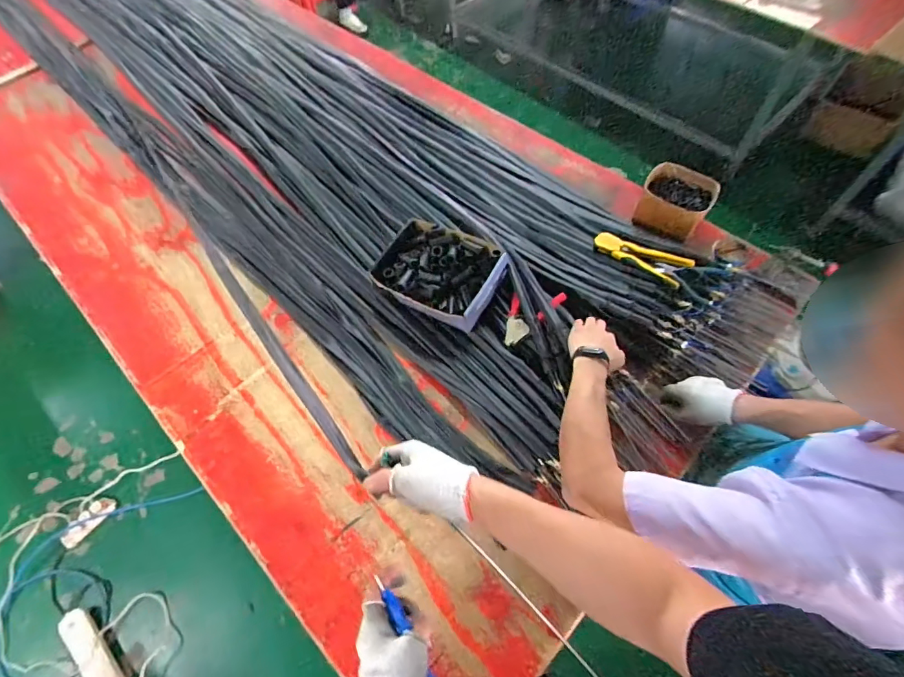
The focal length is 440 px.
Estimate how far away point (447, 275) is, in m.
0.95
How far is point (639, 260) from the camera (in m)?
0.94
